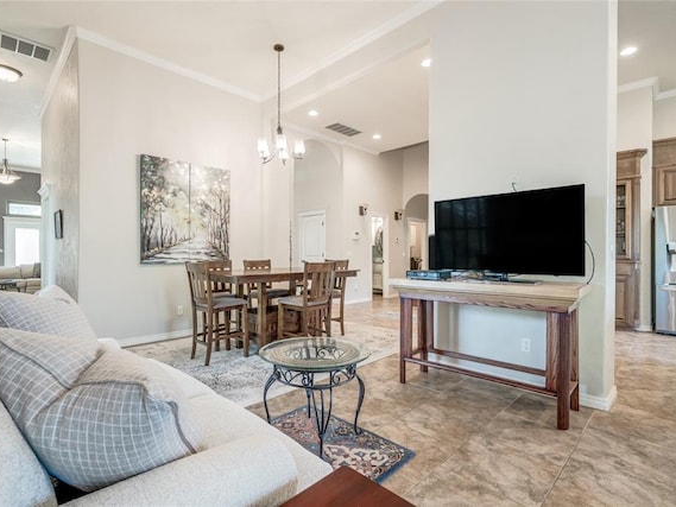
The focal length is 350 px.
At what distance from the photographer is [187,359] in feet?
11.3

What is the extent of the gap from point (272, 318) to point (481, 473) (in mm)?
2590

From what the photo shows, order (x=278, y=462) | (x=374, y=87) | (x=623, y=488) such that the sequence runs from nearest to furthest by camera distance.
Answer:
(x=278, y=462) < (x=623, y=488) < (x=374, y=87)

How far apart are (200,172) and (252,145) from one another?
3.41ft

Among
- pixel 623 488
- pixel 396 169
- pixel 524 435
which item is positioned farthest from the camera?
pixel 396 169

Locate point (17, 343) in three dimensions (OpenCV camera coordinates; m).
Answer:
(-0.73, 0.20, 0.76)

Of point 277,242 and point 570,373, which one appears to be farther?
point 277,242

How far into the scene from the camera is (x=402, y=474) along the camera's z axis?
66.4 inches

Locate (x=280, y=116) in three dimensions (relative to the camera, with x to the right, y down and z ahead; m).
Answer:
(-0.89, -2.11, 5.34)

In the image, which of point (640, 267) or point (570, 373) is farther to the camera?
point (640, 267)

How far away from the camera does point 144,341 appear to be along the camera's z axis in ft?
13.2

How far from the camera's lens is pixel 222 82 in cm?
480

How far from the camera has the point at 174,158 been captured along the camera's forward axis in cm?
430

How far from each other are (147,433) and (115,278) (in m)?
3.83

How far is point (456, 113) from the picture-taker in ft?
10.1

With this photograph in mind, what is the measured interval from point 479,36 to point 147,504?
362 cm

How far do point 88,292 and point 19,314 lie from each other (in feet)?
10.2

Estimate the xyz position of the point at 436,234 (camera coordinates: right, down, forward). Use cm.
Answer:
(87, -17, 311)

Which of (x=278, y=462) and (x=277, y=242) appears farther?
(x=277, y=242)

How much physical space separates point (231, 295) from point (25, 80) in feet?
14.3

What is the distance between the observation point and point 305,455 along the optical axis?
1.07 m

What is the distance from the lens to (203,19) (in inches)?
139

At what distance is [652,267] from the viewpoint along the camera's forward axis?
187 inches
